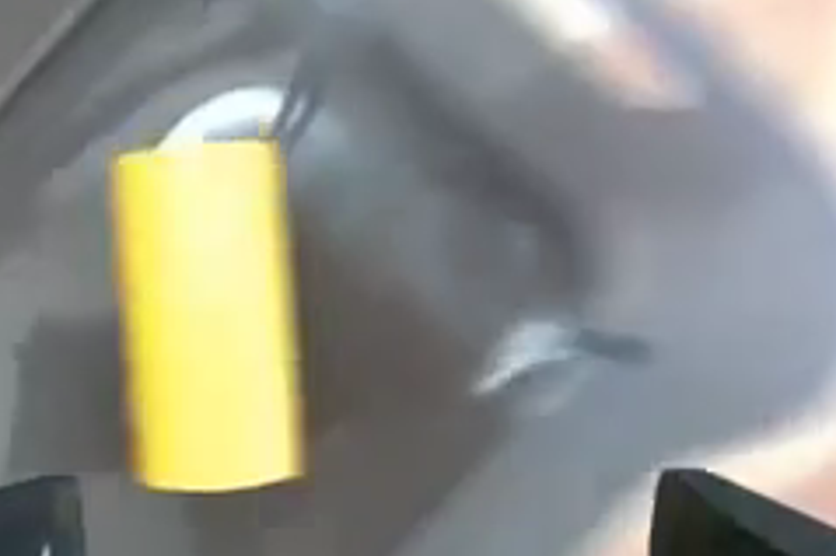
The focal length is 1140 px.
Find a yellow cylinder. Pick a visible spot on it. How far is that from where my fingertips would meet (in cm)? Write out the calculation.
Where the fingertips would meet: at (375, 528), depth ≈ 11.0 cm
Yellow cylinder: at (201, 197), depth ≈ 20.2 cm
Forward = object depth − fingertip depth = 20.2 − 11.0 = 9.2 cm
Right of the fingertips ≈ -2.2 cm
Down from the fingertips ≈ -4.3 cm
Distance = √(forward² + right² + down²) = √(9.2² + (-2.2)² + (-4.3)²) = 10.4 cm
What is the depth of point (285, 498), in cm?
23.6
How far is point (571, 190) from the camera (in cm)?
23.5
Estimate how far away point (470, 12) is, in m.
0.233
